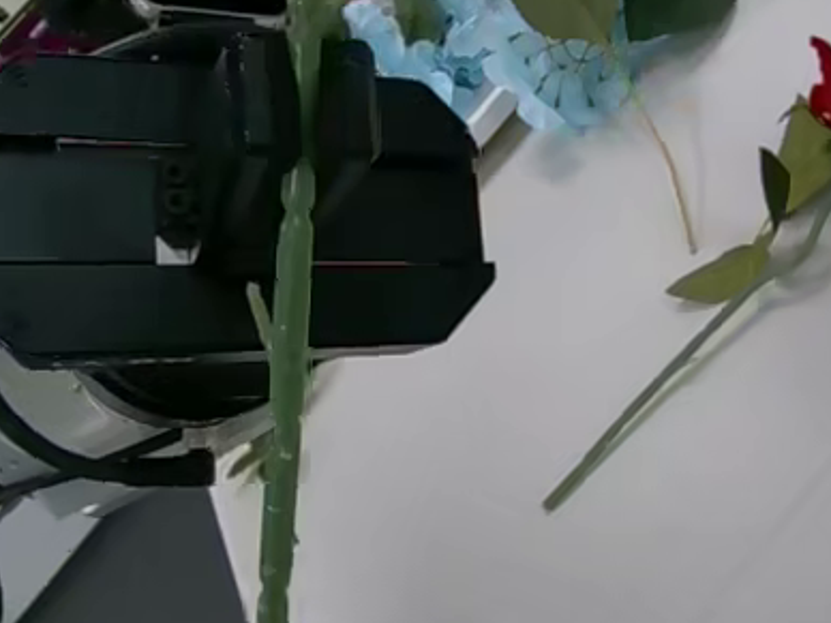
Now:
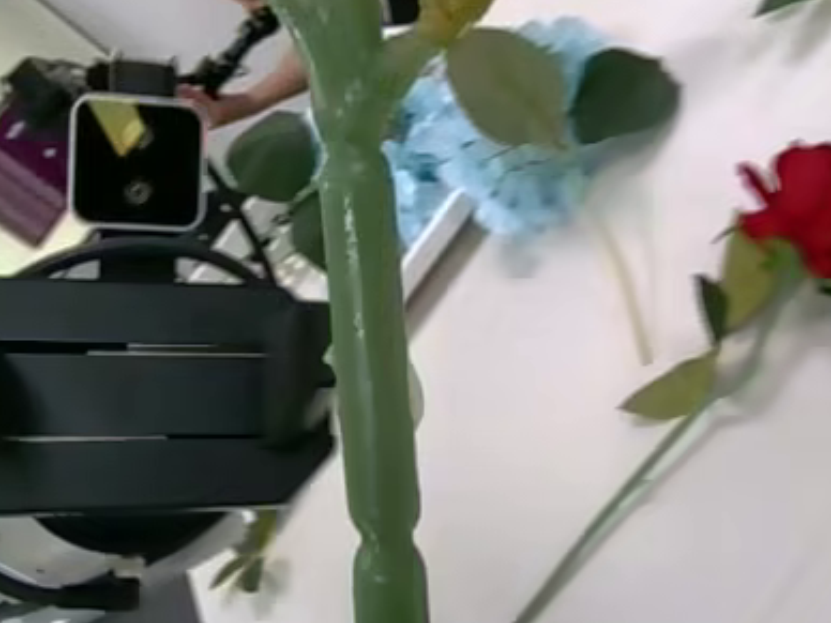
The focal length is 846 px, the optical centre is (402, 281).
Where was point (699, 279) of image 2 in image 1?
[762, 154]
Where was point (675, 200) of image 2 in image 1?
[728, 96]
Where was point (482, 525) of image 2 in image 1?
[515, 410]
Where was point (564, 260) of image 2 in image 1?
[607, 158]
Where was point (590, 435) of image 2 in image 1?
[631, 321]
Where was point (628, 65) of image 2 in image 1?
out of view
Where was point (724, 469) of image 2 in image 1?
[775, 348]
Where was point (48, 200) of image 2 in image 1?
hidden
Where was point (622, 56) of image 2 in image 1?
out of view
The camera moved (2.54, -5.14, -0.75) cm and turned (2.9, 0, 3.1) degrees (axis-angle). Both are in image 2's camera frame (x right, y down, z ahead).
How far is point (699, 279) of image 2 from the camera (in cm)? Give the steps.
In image 1: (762, 154)
Lens distortion: small
Corrected for the turn = (762, 154) rotated by (-2.9, 0, -3.1) degrees = (753, 178)
Parallax in y = 178 − 279 = -101 px
Pixels from centre = 178 − 281 = -103 px
Depth = (focal length × move down − pixels from centre × move ahead) ÷ parallax = (846 × (-5.14) − (-103) × (-0.75)) ÷ (-101) = (-4348.44 − 77.25) ÷ (-101) = -4425.69 ÷ (-101) = 43.8 cm
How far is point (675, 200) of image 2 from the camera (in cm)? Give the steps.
In image 1: (728, 96)
Lens distortion: small
Corrected for the turn = (728, 96) rotated by (-2.9, 0, -3.1) degrees = (715, 123)
Parallax in y = 123 − 200 = -77 px
Pixels from centre = 123 − 281 = -158 px
Depth = (focal length × move down − pixels from centre × move ahead) ÷ parallax = (846 × (-5.14) − (-158) × (-0.75)) ÷ (-77) = (-4348.44 − 118.5) ÷ (-77) = -4466.94 ÷ (-77) = 58.0 cm
